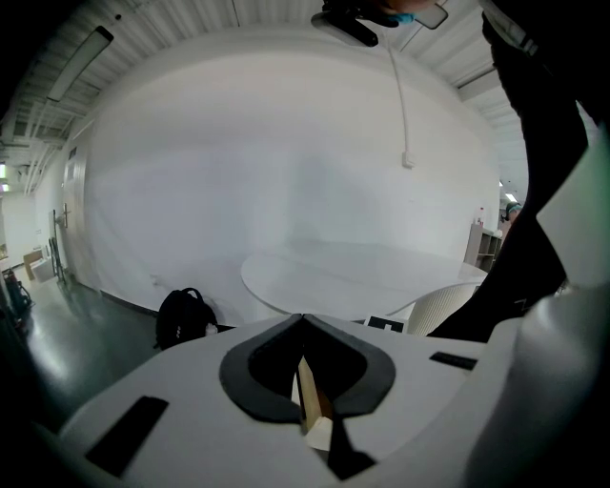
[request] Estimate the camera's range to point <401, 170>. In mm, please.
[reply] Around 626 mm.
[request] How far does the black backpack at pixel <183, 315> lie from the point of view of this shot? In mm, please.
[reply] Around 604 mm.
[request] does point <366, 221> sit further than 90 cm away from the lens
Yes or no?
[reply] No.
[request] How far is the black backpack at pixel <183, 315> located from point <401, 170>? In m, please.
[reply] Around 1.407 m.
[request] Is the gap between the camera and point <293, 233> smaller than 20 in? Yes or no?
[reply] No.
